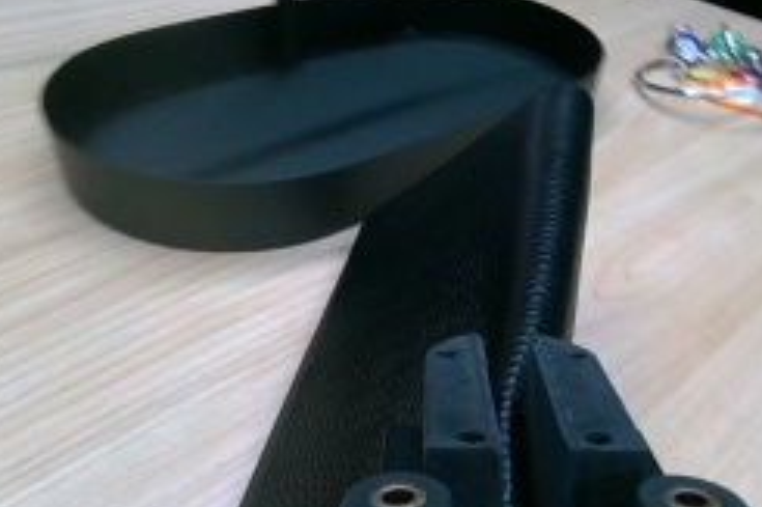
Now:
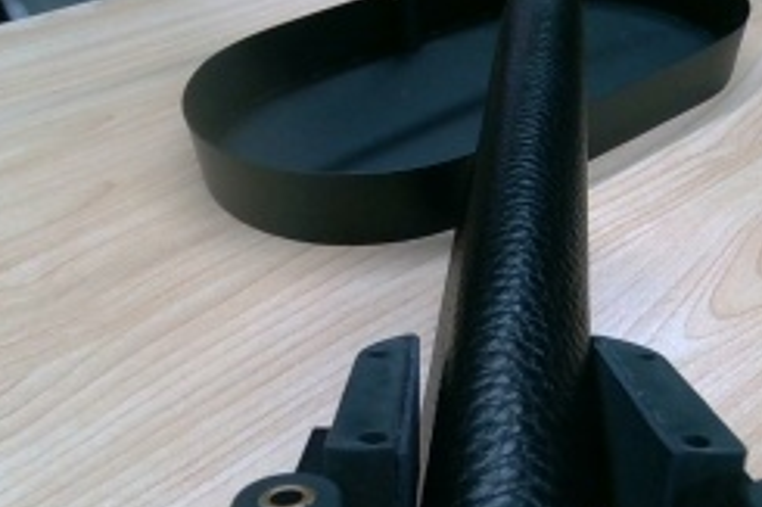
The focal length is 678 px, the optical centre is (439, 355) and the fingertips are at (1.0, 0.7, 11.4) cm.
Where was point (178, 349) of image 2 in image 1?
[18, 348]
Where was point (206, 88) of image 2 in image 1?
[71, 86]
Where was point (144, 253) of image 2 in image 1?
out of view
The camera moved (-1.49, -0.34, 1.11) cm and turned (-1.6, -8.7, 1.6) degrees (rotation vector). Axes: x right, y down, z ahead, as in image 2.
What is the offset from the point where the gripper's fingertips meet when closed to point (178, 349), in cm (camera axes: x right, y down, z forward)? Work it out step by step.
In image 1: (18, 348)
Lens distortion: small, but there's too little parallax to triangulate reliably
Estimated depth ≈ 22.1 cm
Right of the camera = (x − centre x) × depth ÷ focal length = (178 − 439) × 22.1 ÷ 678 = -8.5 cm
Down from the camera = (y − centre y) × depth ÷ focal length = (349 − 355) × 22.1 ÷ 678 = -0.2 cm
Offset = (right, down, depth) − fingertips = (-8.5, -0.2, 22.1) − (1.0, 0.7, 11.4) = (-9.5, -0.9, 10.7) cm
Between the fingers? no
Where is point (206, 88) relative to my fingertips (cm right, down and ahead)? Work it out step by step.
In image 1: (71, 86)
Lens distortion: small, but there's too little parallax to triangulate reliably
Estimated depth ≈ 29.7 cm
Right of the camera = (x − centre x) × depth ÷ focal length = (206 − 439) × 29.7 ÷ 678 = -10.2 cm
Down from the camera = (y − centre y) × depth ÷ focal length = (88 − 355) × 29.7 ÷ 678 = -11.7 cm
Offset = (right, down, depth) − fingertips = (-10.2, -11.7, 29.7) − (1.0, 0.7, 11.4) = (-11.2, -12.4, 18.3) cm
Between the fingers? no
